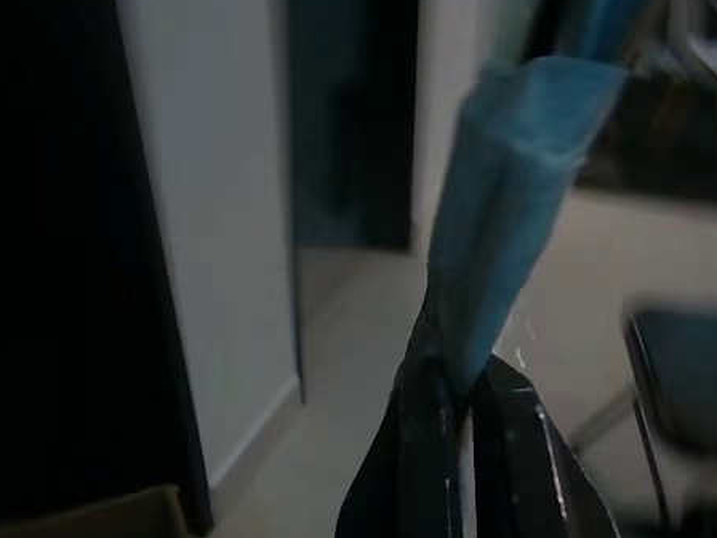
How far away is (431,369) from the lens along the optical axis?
0.087 meters

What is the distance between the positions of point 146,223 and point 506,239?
685 millimetres

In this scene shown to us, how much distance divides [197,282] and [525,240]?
0.787 m

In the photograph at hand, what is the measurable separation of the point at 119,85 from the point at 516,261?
0.631 m

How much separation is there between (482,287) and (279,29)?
0.877 meters

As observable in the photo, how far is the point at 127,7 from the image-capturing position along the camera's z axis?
63.0 cm

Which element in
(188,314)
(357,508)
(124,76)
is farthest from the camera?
(188,314)

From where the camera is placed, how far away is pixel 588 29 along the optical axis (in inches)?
2.93

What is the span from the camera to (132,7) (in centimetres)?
63.4

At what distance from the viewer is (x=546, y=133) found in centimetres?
7.2

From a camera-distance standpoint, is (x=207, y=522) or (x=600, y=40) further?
(x=207, y=522)

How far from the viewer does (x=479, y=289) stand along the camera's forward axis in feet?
0.259

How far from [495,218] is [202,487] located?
927 mm

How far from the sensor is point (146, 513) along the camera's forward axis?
836 mm

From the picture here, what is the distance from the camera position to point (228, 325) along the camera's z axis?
91.2 cm

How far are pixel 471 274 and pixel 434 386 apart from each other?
17 millimetres

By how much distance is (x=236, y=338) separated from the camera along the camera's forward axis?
93.4cm

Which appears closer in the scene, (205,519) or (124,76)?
(124,76)

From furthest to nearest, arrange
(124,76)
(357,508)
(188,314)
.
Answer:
(188,314) > (124,76) > (357,508)

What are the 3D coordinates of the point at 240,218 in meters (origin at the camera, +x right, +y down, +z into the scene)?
(-0.159, -0.067, 0.900)

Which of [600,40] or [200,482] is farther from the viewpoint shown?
[200,482]

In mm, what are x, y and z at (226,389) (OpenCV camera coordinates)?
(-190, 176, 935)

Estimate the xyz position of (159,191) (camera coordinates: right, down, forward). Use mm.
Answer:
(-216, -83, 727)
